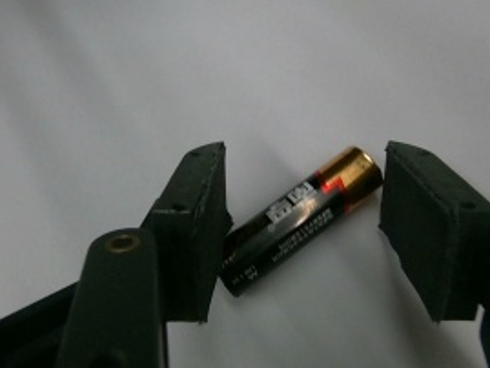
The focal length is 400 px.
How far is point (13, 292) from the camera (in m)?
0.108
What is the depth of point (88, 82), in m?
0.139
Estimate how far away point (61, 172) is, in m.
0.124
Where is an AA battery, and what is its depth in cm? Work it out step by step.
Position in the image: (303, 219)
Edge pixels: (281, 198), (310, 238)
Apparent size = √((310 − 281)² + (238 − 198)²) = 49 px
True size ≈ 1.2 cm
Distance = focal length × true size / apparent size = 400 × 1.2 / 49 = 9.8 cm
